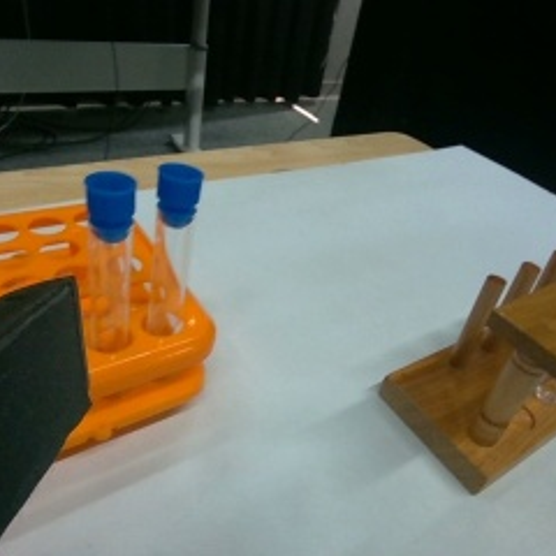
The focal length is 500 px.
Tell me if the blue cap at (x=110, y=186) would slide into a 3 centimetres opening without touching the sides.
Yes.
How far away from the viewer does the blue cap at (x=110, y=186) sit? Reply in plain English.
Looking through the camera, the blue cap at (x=110, y=186) is about 15.8 centimetres away.
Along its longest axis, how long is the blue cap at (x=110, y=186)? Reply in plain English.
Measured end to end, the blue cap at (x=110, y=186) is approximately 2.3 centimetres.
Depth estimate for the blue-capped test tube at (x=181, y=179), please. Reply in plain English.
From the lens, the blue-capped test tube at (x=181, y=179) is about 17.4 centimetres away.
